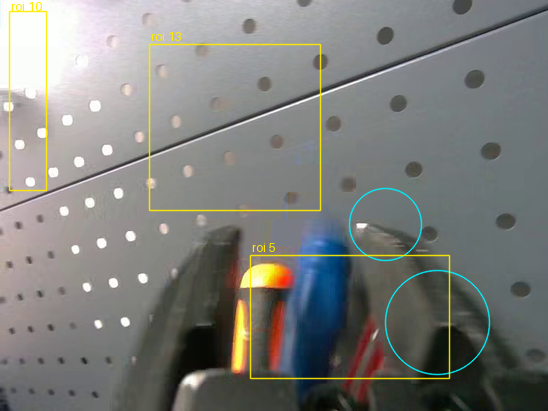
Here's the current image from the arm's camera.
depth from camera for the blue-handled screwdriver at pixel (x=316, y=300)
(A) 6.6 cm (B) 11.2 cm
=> B
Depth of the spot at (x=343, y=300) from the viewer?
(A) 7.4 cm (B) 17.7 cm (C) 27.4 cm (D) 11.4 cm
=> D
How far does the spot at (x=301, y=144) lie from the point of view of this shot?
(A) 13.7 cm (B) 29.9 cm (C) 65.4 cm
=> A
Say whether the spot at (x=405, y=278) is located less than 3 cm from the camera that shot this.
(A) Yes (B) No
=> B
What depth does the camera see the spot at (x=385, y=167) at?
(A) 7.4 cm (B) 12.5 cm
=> B
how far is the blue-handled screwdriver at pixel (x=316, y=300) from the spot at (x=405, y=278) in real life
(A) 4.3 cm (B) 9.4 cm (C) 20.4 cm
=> A
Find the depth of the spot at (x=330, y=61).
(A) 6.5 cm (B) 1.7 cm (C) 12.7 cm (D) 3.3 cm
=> C
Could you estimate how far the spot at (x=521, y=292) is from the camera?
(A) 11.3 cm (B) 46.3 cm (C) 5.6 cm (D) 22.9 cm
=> A
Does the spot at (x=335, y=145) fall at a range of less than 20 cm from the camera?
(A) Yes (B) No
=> A
